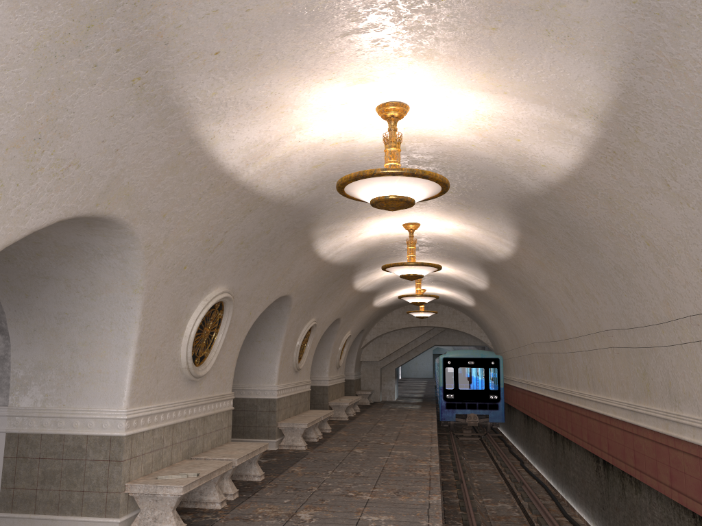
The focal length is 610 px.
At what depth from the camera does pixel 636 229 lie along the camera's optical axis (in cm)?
569

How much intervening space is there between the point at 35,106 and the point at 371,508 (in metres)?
5.71

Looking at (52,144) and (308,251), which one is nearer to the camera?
(52,144)

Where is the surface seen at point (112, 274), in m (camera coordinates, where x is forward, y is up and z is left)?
(5.82, -0.11, 2.29)

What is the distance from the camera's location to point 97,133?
4.07m

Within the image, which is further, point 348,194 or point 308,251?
point 308,251

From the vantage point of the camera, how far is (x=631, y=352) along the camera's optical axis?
297 inches

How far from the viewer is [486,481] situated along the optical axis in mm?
14781

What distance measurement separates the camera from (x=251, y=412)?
11.9 meters

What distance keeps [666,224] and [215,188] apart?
4045 mm

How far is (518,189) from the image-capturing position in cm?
702

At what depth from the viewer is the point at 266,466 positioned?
391 inches

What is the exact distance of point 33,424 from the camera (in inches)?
244

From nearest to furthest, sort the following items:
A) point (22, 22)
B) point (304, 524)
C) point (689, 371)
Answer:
point (22, 22) → point (689, 371) → point (304, 524)

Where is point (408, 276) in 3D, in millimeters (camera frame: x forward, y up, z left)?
(9954, -219, -937)

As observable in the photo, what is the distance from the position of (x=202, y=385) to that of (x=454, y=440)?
14826 millimetres

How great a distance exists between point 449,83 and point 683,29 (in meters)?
1.98

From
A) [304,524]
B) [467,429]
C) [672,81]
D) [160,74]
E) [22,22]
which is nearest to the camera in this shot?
[22,22]

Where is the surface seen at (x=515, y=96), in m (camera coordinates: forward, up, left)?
(4.88, 1.34, -1.32)

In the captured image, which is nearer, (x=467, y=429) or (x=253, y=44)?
(x=253, y=44)

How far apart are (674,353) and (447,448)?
14.0 m

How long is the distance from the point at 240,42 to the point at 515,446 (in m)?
18.6

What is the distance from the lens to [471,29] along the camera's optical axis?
13.4 feet
